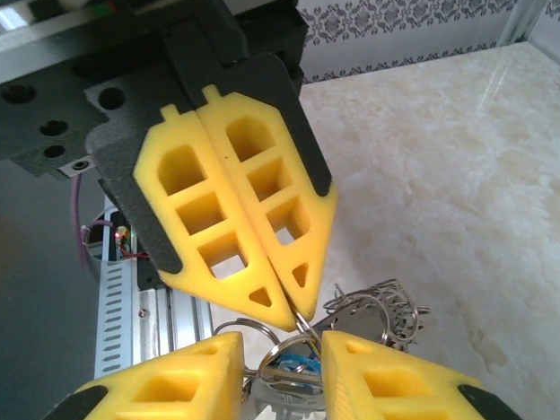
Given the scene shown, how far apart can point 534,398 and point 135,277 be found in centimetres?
44.6

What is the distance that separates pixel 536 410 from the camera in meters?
0.33

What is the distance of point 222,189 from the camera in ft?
0.28

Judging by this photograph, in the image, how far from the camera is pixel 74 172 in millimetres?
124

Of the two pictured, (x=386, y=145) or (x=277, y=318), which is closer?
(x=277, y=318)

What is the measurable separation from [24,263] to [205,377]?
0.50 metres

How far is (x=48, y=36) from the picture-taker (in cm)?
8.1

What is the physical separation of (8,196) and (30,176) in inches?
1.74

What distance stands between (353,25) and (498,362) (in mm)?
604

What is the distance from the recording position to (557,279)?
0.41 meters

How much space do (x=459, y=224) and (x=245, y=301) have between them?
0.44m

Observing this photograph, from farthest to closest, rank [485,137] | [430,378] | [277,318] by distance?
[485,137]
[277,318]
[430,378]

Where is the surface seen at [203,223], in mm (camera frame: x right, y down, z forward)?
(-21, 4, 97)

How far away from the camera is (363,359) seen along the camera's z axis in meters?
0.07

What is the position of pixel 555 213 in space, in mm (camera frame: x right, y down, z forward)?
(365, 4, 461)

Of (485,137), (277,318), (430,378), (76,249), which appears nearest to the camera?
(430,378)

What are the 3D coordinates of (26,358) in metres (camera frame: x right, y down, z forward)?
(-0.277, 0.163, 0.381)

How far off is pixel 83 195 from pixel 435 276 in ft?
1.65

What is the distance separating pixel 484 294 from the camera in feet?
1.31

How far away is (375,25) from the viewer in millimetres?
683

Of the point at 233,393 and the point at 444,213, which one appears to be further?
the point at 444,213

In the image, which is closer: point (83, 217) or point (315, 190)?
point (315, 190)

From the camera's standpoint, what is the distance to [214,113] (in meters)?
0.09
